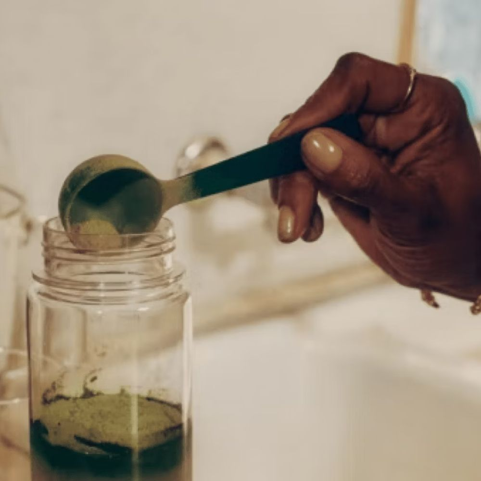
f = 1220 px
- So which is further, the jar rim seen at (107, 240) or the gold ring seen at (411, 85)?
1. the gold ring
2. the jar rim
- 1. the gold ring
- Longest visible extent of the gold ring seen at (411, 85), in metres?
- 0.020 metres
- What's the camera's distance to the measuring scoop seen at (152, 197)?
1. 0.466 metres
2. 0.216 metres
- 1. 0.466 metres
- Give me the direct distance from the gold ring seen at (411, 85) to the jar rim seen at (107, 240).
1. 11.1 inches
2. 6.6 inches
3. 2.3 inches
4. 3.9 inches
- 2. 6.6 inches
